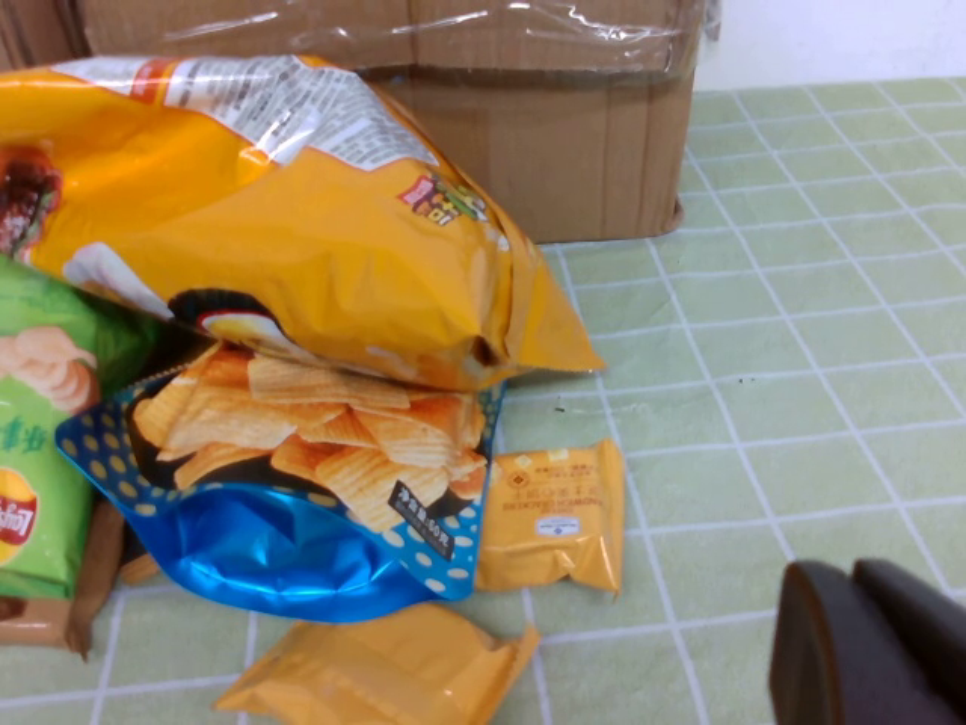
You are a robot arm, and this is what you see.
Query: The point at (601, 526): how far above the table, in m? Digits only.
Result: 0.026
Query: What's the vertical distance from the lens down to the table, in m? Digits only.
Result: 0.268
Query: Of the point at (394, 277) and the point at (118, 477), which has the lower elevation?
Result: point at (118, 477)
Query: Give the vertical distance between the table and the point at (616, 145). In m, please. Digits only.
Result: 0.056
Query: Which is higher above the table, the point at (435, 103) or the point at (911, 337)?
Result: point at (435, 103)
